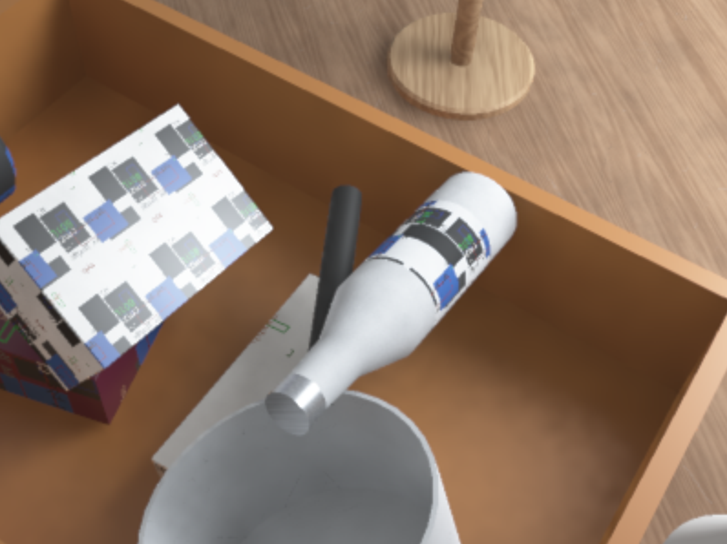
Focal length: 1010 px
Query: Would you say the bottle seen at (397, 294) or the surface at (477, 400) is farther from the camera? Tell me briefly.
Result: I think the surface at (477, 400).
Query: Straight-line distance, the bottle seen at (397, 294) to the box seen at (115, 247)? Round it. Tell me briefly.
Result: Somewhere around 18 centimetres.
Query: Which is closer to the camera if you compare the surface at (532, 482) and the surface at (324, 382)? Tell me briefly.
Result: Closer: the surface at (324, 382)
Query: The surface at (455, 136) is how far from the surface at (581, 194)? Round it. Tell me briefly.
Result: Around 12 centimetres.
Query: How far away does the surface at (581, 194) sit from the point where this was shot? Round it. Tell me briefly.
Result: It's 85 centimetres away.
